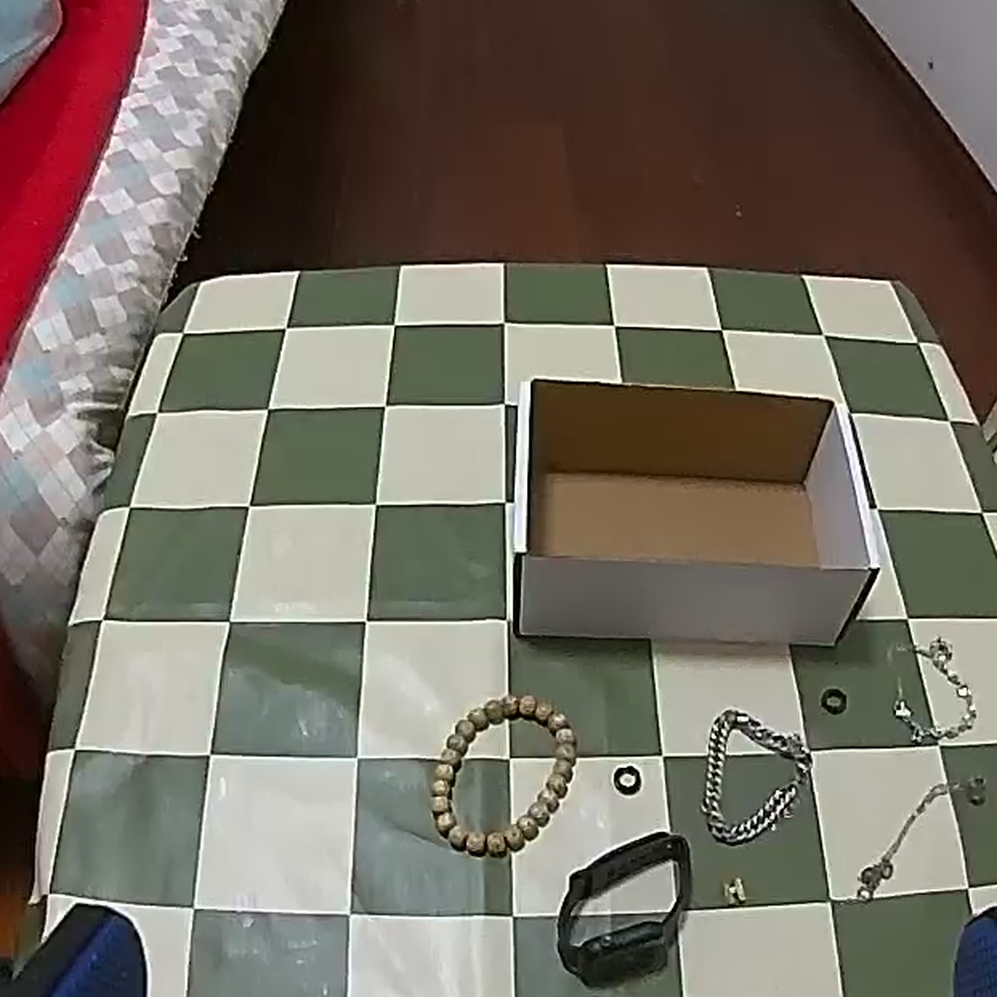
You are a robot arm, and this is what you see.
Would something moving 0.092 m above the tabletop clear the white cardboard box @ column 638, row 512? Yes
